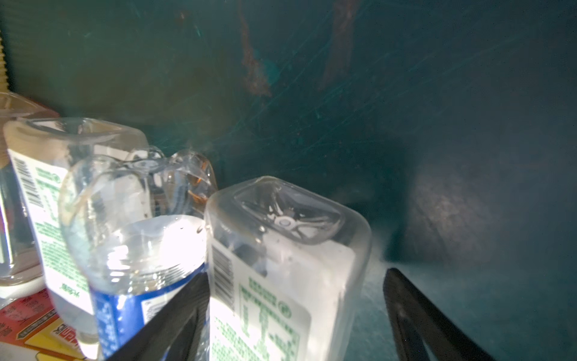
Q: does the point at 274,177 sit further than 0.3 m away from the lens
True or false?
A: false
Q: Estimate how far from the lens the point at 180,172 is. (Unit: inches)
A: 3.6 in
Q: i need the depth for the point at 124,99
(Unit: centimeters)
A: 13.3 cm
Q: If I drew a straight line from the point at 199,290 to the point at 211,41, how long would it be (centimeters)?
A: 11.1 cm
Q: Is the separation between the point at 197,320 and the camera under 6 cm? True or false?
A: false
